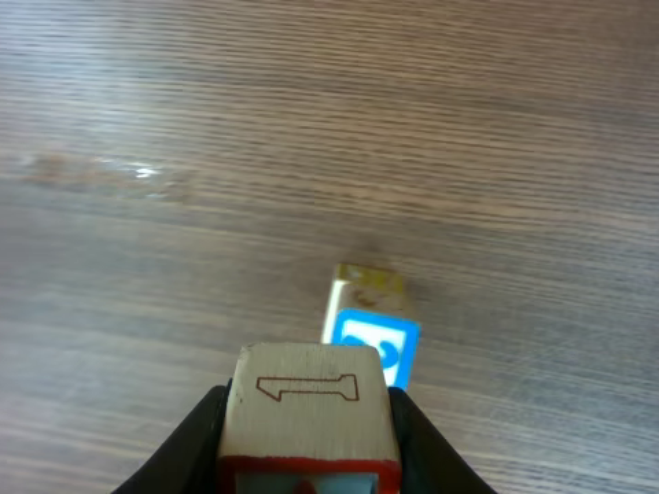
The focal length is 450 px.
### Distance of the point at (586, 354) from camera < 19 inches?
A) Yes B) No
A

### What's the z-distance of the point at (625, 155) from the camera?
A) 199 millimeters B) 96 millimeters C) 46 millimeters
A

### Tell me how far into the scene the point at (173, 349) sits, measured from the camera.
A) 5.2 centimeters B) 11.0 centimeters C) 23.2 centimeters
C

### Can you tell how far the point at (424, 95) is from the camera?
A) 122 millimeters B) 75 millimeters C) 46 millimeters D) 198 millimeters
D

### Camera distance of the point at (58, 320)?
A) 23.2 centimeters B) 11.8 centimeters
A

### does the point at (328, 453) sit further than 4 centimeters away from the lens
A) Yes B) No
A

